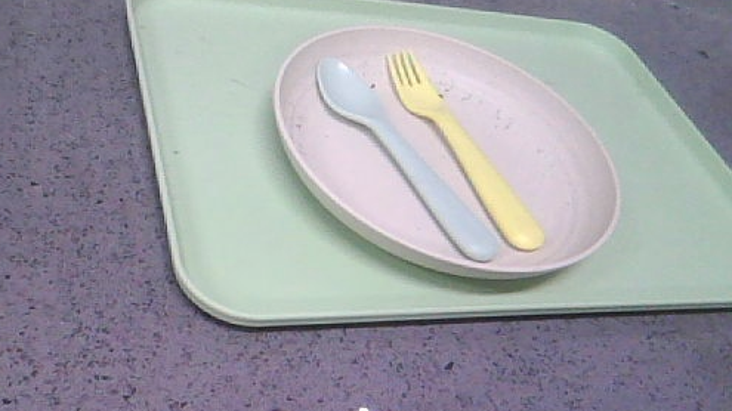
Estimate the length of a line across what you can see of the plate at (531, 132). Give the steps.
Physical size ≈ 19.4 cm
Edges: (278, 77), (612, 233)
Size in the image = √((612 − 278)² + (233 − 77)²) = 369 px
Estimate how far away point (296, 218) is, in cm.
37.1
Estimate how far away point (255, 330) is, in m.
0.325
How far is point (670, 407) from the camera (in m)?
0.353
